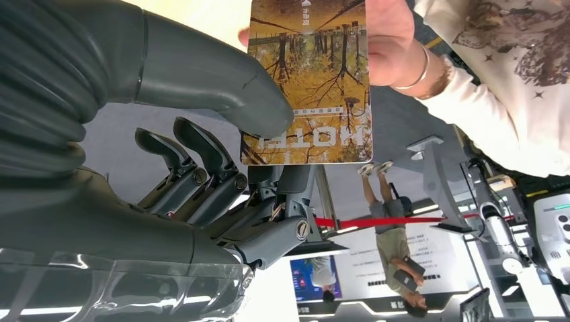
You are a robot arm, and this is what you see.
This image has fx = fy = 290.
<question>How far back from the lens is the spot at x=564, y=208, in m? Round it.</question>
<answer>Somewhere near 1.37 m.</answer>
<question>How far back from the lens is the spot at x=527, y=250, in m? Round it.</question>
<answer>Somewhere near 1.52 m.</answer>
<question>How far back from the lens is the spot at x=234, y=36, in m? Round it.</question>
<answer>Somewhere near 0.44 m.</answer>
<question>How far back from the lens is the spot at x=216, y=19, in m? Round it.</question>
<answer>Somewhere near 0.41 m.</answer>
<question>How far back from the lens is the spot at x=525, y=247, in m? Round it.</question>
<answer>Somewhere near 1.53 m.</answer>
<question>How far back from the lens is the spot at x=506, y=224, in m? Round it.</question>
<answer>Somewhere near 1.57 m.</answer>
